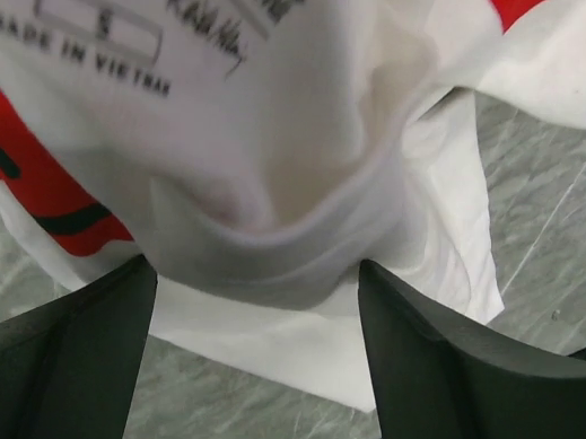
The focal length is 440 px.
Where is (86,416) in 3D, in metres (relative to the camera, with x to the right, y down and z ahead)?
(-0.045, 0.043, 0.094)

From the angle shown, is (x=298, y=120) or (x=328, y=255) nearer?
(x=298, y=120)

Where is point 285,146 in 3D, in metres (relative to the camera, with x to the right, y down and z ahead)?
(-0.002, -0.017, 0.102)

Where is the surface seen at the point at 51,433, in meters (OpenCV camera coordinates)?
(-0.045, 0.040, 0.080)

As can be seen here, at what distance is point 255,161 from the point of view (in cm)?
10.0

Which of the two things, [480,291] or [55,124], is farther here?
[480,291]

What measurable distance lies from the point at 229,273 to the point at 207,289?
0.01 meters

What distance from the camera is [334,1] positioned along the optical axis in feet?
0.28

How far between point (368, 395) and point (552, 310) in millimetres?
167

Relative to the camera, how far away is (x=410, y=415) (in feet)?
0.31

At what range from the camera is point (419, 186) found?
18.5 cm

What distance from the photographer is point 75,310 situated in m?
0.09

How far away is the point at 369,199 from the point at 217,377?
145mm

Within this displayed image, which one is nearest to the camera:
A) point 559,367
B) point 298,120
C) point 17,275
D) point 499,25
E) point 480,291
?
point 559,367

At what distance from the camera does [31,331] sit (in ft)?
0.27

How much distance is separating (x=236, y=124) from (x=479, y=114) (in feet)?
0.47

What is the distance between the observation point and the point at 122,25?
0.227 ft

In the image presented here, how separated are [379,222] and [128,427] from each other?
17.1 cm

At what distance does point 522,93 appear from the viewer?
0.516 feet

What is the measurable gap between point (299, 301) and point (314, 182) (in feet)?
0.16

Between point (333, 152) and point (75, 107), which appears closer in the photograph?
point (75, 107)

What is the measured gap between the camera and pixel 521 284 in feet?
0.97

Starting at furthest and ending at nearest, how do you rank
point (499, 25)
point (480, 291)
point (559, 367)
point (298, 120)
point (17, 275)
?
point (480, 291) → point (17, 275) → point (499, 25) → point (298, 120) → point (559, 367)
